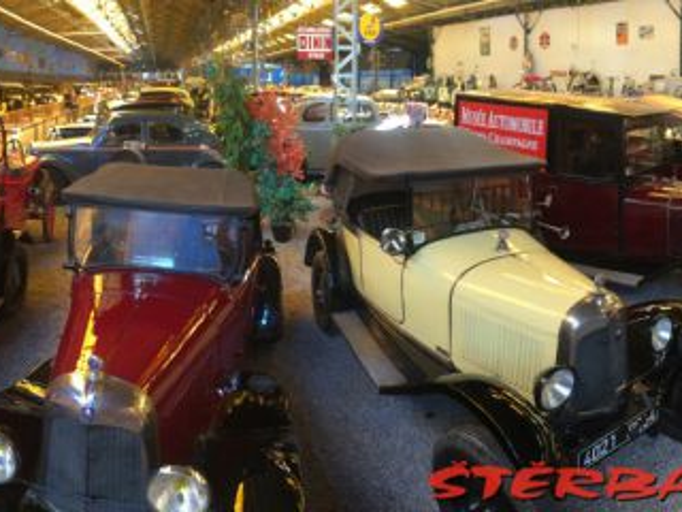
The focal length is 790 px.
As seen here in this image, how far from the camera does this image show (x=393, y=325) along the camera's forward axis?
5286mm

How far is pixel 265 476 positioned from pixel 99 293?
5.05ft

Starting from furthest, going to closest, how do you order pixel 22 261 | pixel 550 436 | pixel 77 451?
pixel 22 261 > pixel 550 436 > pixel 77 451

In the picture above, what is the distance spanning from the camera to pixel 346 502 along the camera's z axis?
3989mm

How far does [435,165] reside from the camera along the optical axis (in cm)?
505

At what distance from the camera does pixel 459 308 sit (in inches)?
178

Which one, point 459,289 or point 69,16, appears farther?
point 69,16

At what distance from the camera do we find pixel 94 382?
298cm

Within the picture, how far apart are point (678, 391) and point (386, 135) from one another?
250cm

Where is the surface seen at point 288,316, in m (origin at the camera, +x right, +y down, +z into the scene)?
(-0.47, 0.53, 6.92)

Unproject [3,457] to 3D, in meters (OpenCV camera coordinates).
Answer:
(-1.31, 0.79, 2.92)

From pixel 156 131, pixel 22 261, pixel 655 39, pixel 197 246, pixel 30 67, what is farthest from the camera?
pixel 30 67

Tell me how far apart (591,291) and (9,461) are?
292cm

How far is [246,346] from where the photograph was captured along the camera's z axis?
4.87 m

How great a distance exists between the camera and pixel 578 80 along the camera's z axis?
2352 cm

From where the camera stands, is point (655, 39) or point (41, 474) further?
point (655, 39)

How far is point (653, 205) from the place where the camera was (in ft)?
24.1

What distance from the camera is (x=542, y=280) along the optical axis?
4392 millimetres

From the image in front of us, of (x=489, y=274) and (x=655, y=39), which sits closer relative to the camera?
(x=489, y=274)

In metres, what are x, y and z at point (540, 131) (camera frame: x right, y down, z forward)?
(1.89, -1.20, 7.88)

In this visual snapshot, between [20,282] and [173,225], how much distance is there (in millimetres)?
2910

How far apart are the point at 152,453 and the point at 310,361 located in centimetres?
289

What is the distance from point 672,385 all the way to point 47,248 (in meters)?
7.06
